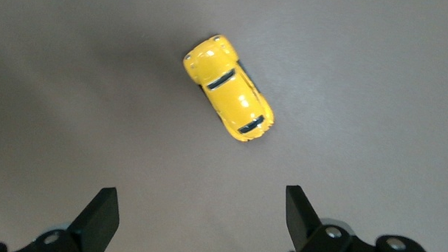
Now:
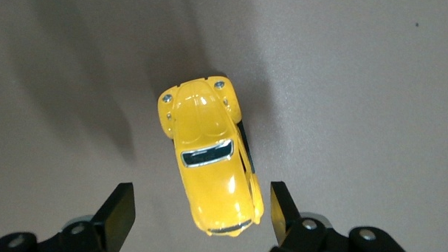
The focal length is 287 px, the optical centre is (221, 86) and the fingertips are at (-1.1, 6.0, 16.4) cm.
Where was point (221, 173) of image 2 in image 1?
[232, 88]
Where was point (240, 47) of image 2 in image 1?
[221, 12]
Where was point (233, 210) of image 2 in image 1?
[248, 111]
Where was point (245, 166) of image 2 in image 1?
[248, 83]
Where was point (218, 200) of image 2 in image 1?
[237, 105]
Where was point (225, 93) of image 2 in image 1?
[222, 43]
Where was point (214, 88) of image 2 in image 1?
[214, 41]
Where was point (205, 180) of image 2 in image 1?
[224, 95]
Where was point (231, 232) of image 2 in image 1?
[254, 130]
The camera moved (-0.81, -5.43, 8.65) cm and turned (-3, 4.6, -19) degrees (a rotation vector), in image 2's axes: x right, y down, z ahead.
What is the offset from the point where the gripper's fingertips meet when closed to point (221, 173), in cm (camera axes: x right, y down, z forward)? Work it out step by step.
Same point in image 1: (232, 88)
Lens distortion: small
Corrected for the turn = (232, 88) rotated by (3, -4.6, 19) degrees = (211, 73)
Parallax in y = 73 − 173 = -100 px
Pixels from centre = 73 − 86 = -13 px
Depth = (focal length × move down − pixels from centre × move ahead) ÷ parallax = (287 × (-5.43) − (-13) × 8.65) ÷ (-100) = (-1558.41 − (-112.45)) ÷ (-100) = -1445.96 ÷ (-100) = 14.5 cm
Right of the camera = (x − centre x) × depth ÷ focal length = (221 − 221) × 14.5 ÷ 287 = 0.0 cm
Down from the camera = (y − centre y) × depth ÷ focal length = (173 − 86) × 14.5 ÷ 287 = 4.4 cm
Offset = (right, down, depth) − fingertips = (0.0, 4.4, 14.5) − (-1.1, 6.0, 16.4) = (1.1, -1.6, -1.9) cm
Between the fingers? maybe
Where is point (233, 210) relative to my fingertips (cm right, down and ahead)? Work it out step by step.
Same point in image 1: (248, 111)
Lens distortion: small
Corrected for the turn = (248, 111) rotated by (3, -4.6, 19) degrees = (218, 100)
Parallax in y = 100 − 210 = -110 px
Pixels from centre = 100 − 86 = 14 px
Depth = (focal length × move down − pixels from centre × move ahead) ÷ parallax = (287 × (-5.43) − 14 × 8.65) ÷ (-110) = (-1558.41 − 121.1) ÷ (-110) = -1679.51 ÷ (-110) = 15.3 cm
Right of the camera = (x − centre x) × depth ÷ focal length = (233 − 221) × 15.3 ÷ 287 = 0.6 cm
Down from the camera = (y − centre y) × depth ÷ focal length = (210 − 86) × 15.3 ÷ 287 = 6.6 cm
Offset = (right, down, depth) − fingertips = (0.6, 6.6, 15.3) − (-1.1, 6.0, 16.4) = (1.7, 0.6, -1.1) cm
Between the fingers? yes
